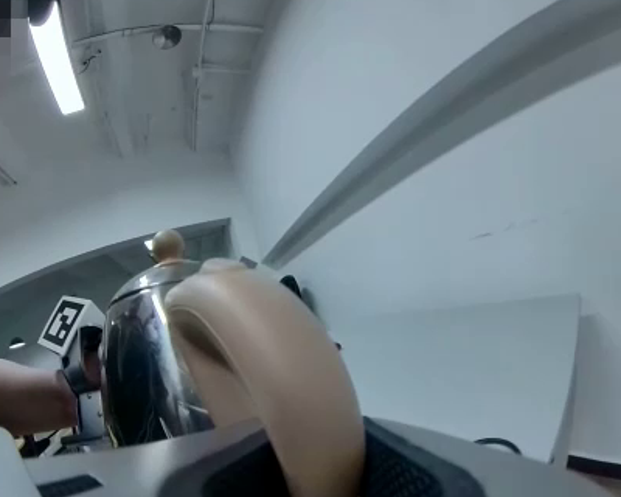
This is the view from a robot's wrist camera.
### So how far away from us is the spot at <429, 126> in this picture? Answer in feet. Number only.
2.6

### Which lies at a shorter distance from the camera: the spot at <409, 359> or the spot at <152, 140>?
spot at <409, 359>

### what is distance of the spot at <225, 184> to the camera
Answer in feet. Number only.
9.3

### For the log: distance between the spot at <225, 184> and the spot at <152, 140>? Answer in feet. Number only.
3.6

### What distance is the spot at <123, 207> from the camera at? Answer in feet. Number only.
7.6

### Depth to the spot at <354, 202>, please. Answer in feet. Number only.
4.2

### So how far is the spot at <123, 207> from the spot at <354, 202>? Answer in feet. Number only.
8.4

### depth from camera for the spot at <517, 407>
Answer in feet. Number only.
0.6

